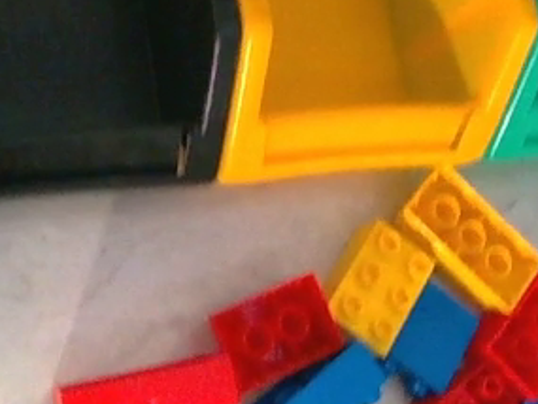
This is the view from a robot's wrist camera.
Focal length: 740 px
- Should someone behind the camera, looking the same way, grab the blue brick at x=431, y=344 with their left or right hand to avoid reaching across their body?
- right
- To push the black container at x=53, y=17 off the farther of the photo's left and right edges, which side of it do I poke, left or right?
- left
